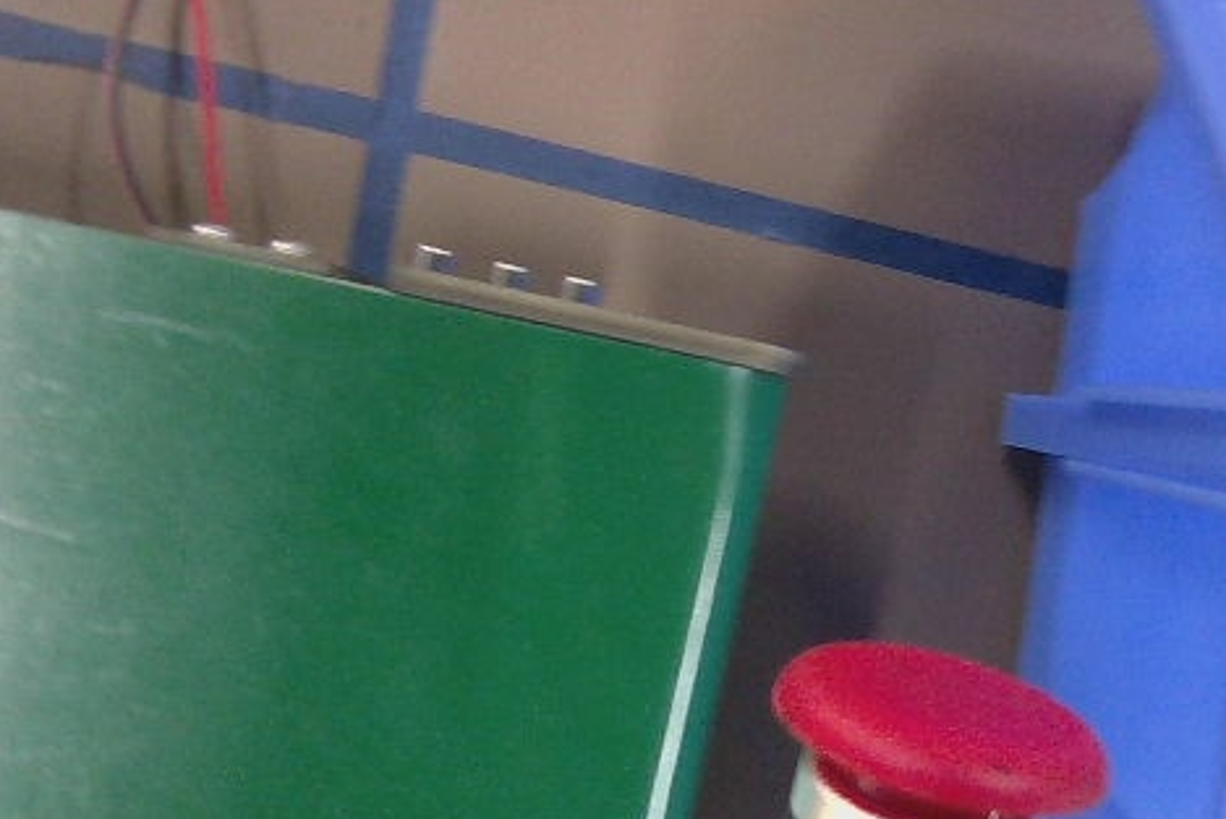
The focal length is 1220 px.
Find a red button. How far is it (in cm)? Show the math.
Location: (939, 741)
Opposite edges: (778, 685), (1097, 801)
Size in the image = sqrt((1097 - 778)^2 + (801 - 685)^2) = 339 px
True size ≈ 4.0 cm
Depth = focal length * true size / size in the image = 1220 * 4.0 / 339 = 14.4 cm
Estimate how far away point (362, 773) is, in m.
0.244
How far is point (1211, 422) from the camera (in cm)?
20.9
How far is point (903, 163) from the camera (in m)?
0.304
